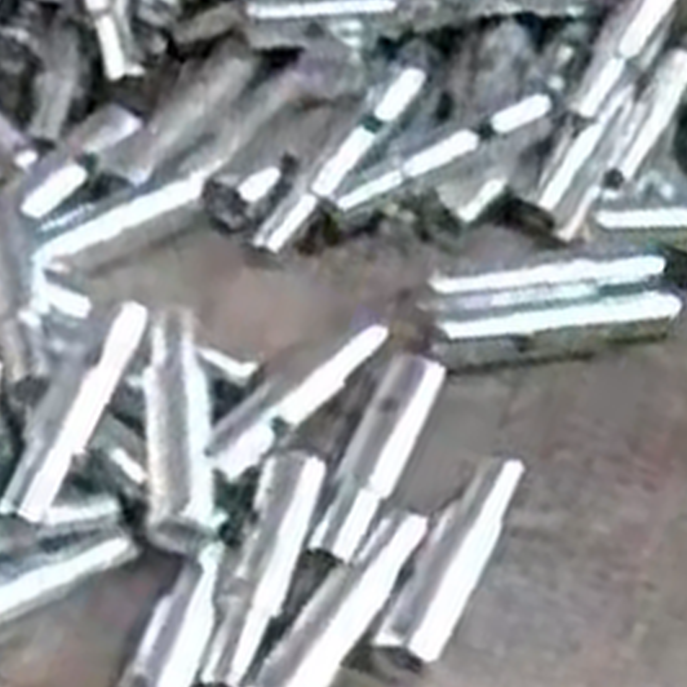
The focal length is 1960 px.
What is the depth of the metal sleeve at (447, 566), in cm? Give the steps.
Edges: (509, 458), (394, 667)
True size ≈ 4.4 cm
Size in the image = √((509 − 394)² + (667 − 458)²) = 239 px
Depth = focal length × true size ÷ size in the image = 1960 × 4.4 ÷ 239 = 36.1 cm
